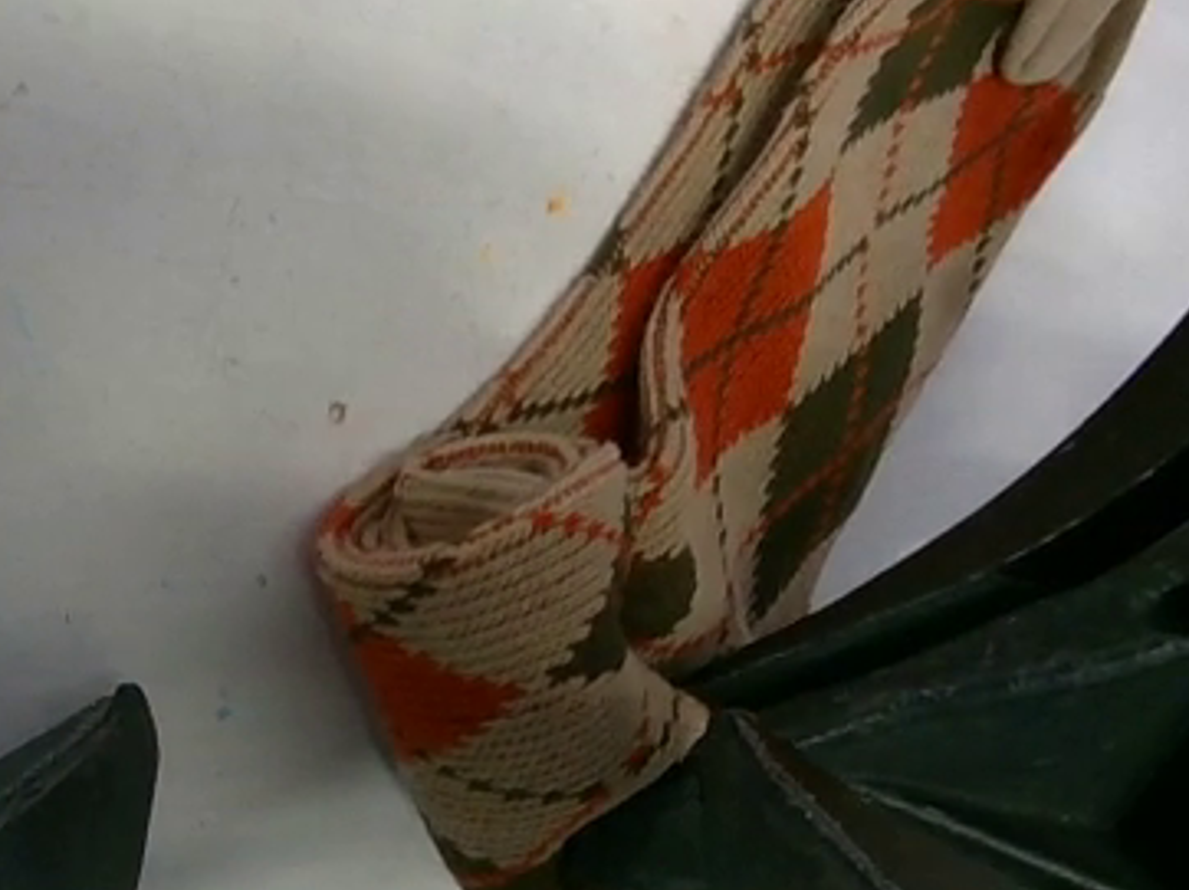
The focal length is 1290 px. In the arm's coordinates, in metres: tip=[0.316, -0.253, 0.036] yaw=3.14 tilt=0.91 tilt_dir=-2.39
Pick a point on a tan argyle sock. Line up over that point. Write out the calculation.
Tan argyle sock: pixel (743, 310)
Spot straight below the gripper: (407, 724)
Offset right in the picture ≈ 0.067 m
Offset up in the picture ≈ 0.044 m
Picture right, in the arm's axes = (cos(yaw), sin(yaw)) = (cos(3.14), sin(3.14)) = (-1.000, 0.002)
Picture up, in the arm's axes = (-sin(yaw), cos(yaw)) = (-0.002, -1.000)
Move = offset right × picture right + offset up × picture up = 0.067 × (-1.000, 0.002) + 0.044 × (-0.002, -1.000) = (-0.067, -0.044) m
New position = tip + move = (0.316, -0.253) + (-0.067, -0.044) = (0.249, -0.297) m
Distance to move = √((-0.067)² + (-0.044)²) = 0.080 m
Lined up before moving (within 0.02 m)? 0.080 ≥ 0.02, so no
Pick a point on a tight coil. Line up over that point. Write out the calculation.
Tight coil: pixel (514, 648)
Spot straight below the gripper: (407, 724)
Offset right in the picture ≈ 0.006 m
Offset up in the picture ≈ 0.012 m
Picture right, in the arm's axes = (cos(yaw), sin(yaw)) = (cos(3.14), sin(3.14)) = (-1.000, 0.002)
Picture up, in the arm's axes = (-sin(yaw), cos(yaw)) = (-0.002, -1.000)
Move = offset right × picture right + offset up × picture up = 0.006 × (-1.000, 0.002) + 0.012 × (-0.002, -1.000) = (-0.006, -0.012) m
New position = tip + move = (0.316, -0.253) + (-0.006, -0.012) = (0.310, -0.265) m
Distance to move = √((-0.006)² + (-0.012)²) = 0.013 m
Lined up before moving (within 0.02 m)? 0.013 < 0.02, so yes
